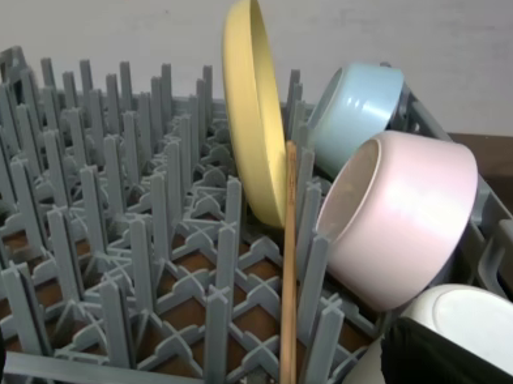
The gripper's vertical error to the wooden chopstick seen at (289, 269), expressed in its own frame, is 9.9 cm down.
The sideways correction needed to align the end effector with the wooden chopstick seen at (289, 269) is 6.2 cm to the right.
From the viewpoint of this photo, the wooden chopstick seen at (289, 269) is 27.8 cm away.
